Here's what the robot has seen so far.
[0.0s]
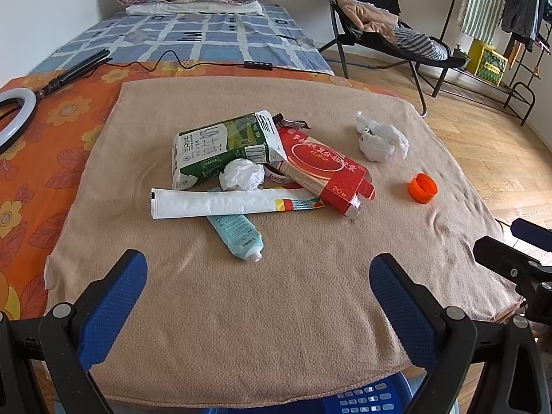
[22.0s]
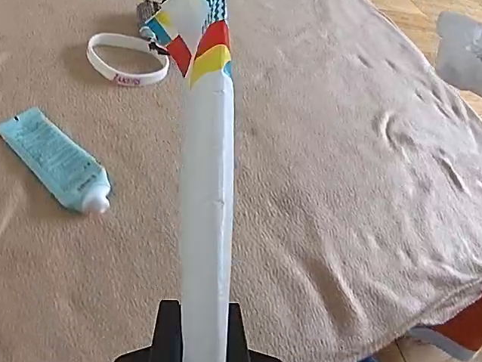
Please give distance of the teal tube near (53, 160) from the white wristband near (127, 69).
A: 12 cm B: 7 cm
A

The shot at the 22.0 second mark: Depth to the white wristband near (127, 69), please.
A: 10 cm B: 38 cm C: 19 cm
B

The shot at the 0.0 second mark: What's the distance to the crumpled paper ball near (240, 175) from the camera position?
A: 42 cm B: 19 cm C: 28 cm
C

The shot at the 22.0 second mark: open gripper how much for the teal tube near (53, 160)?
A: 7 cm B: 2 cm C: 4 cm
C

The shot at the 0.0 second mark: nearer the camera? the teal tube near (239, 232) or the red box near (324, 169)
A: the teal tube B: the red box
A

